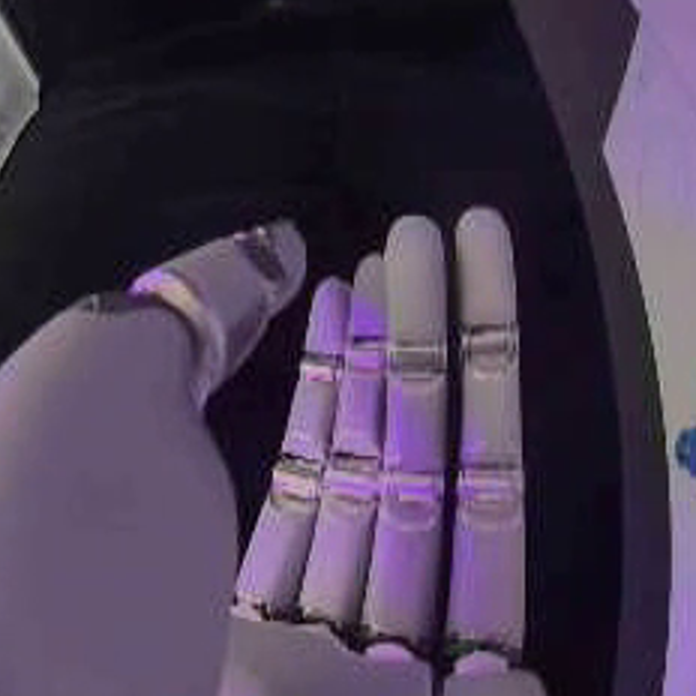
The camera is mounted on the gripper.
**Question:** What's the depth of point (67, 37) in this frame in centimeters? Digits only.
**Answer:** 121.1

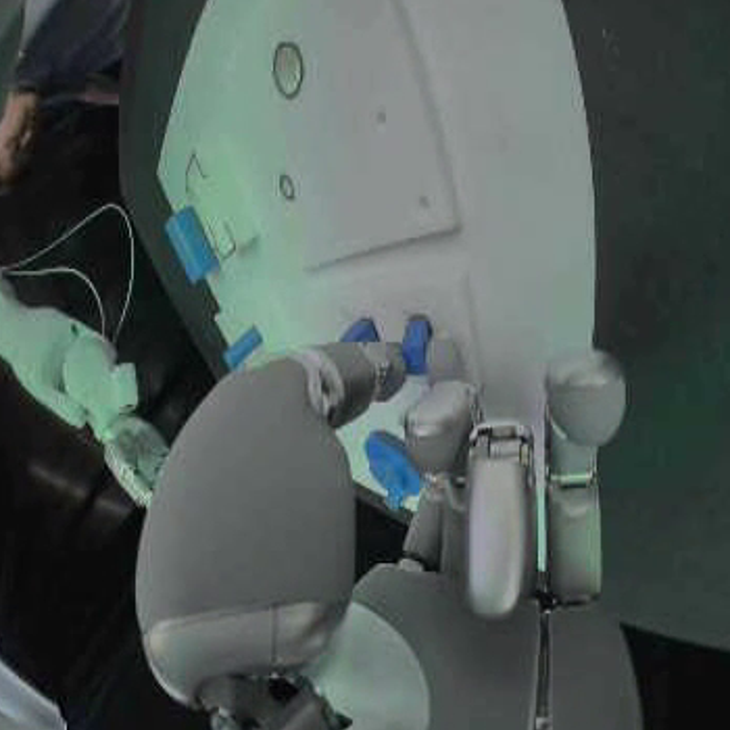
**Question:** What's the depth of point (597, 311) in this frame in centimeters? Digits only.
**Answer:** 8.3

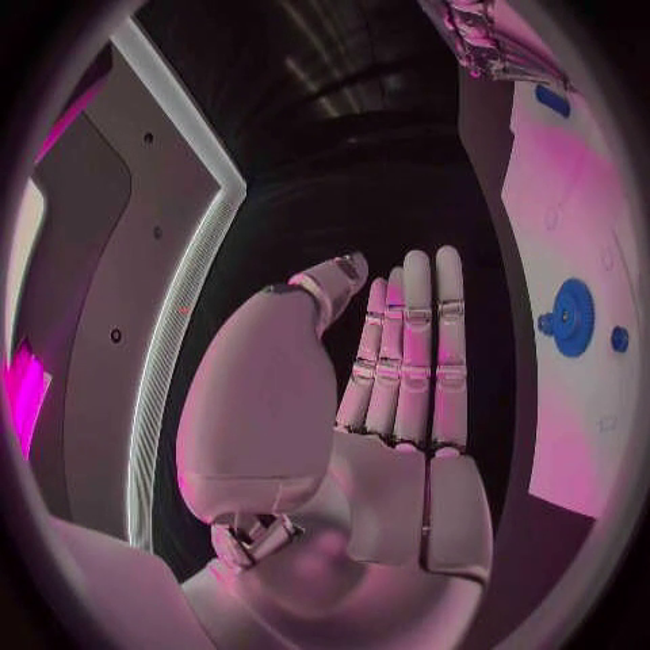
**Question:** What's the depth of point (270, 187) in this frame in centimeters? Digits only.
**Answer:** 128.5

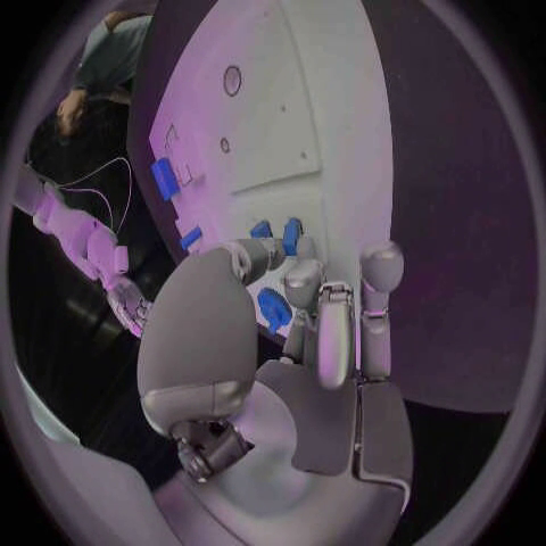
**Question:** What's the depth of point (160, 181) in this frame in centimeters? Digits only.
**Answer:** 20.2

